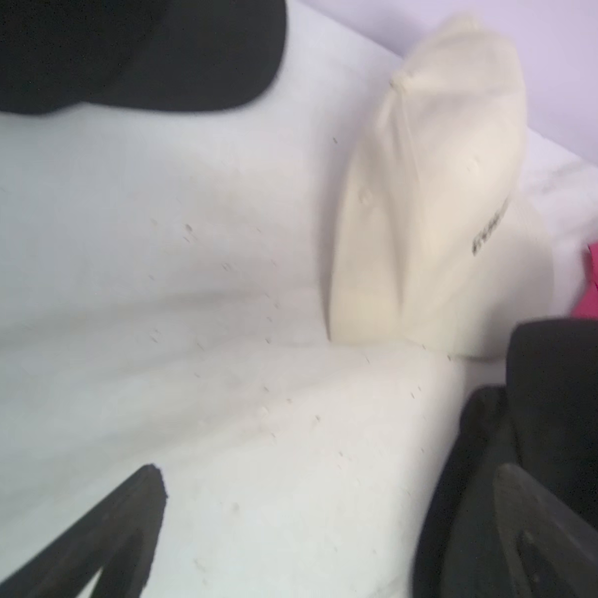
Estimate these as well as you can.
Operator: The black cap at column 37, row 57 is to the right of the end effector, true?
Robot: no
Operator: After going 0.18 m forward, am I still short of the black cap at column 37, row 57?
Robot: no
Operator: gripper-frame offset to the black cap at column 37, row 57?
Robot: left by 0.148 m, then up by 0.112 m, then forward by 0.137 m
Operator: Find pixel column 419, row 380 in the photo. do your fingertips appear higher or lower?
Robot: lower
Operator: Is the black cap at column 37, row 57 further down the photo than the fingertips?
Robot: no
